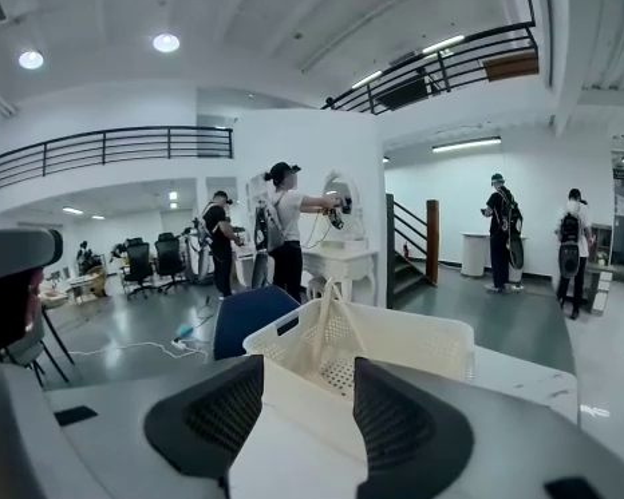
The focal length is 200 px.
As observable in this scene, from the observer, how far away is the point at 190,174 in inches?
154.29

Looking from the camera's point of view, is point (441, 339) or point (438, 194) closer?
point (441, 339)

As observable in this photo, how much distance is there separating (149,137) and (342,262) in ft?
16.067

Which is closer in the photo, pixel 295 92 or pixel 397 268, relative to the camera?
pixel 397 268

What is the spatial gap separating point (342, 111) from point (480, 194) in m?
3.100

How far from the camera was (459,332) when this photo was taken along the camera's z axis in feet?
1.055

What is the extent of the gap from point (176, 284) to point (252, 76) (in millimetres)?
5500

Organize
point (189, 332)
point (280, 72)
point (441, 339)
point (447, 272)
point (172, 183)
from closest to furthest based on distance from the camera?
point (441, 339)
point (189, 332)
point (447, 272)
point (172, 183)
point (280, 72)

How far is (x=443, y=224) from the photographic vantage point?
372.5 cm

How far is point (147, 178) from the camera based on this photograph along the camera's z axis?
11.262 ft

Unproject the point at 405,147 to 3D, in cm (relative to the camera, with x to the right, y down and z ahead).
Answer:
(203.7, -224.2, 396.0)

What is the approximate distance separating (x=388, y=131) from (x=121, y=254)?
561.1 cm

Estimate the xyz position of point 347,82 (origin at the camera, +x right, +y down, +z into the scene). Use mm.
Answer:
(1224, -5764, 5787)

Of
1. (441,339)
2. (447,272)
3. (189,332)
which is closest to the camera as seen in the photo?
(441,339)

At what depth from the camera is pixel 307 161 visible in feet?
7.931

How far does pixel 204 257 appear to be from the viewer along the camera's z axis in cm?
281.3

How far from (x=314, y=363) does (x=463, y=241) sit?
384.1 centimetres

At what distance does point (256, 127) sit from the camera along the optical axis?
328.0 cm

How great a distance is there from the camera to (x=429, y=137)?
3.192 metres

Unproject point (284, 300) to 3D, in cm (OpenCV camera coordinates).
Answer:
(-12.8, 23.7, 91.5)

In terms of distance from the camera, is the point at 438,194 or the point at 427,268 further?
the point at 438,194

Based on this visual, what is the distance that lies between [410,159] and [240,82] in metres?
4.651

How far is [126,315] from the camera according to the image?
229.9cm
